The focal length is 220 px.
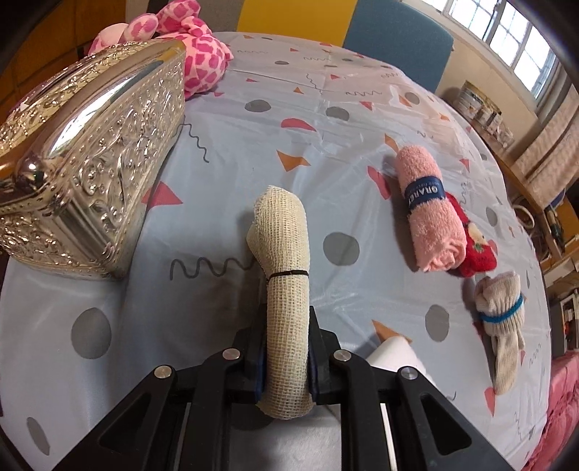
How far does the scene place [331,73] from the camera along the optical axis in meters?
0.318

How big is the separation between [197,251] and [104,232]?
0.059 m

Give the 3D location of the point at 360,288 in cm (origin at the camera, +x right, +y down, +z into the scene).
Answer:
(5.0, 2.3, 13.8)

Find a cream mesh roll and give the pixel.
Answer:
[286, 290]

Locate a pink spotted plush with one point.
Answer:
[203,62]

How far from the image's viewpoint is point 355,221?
6.38 inches

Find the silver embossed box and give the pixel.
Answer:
[91,163]

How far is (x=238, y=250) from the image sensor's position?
5.24 inches

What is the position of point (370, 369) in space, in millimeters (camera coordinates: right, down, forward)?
(30, 41, 66)

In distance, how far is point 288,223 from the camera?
9.9 cm

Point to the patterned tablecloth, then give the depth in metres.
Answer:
[253,152], 0.175 metres

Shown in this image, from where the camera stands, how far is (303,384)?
0.073 metres

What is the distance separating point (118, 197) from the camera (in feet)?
0.277

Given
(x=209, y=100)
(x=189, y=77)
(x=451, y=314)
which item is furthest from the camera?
(x=209, y=100)

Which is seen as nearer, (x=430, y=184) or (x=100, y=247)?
(x=100, y=247)

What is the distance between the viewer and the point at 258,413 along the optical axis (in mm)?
92

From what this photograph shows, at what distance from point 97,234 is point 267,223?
0.079 meters

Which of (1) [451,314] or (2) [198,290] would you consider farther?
(1) [451,314]

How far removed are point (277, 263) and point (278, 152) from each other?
128 millimetres

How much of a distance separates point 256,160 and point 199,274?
4.13 inches

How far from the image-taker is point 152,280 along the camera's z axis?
113 millimetres
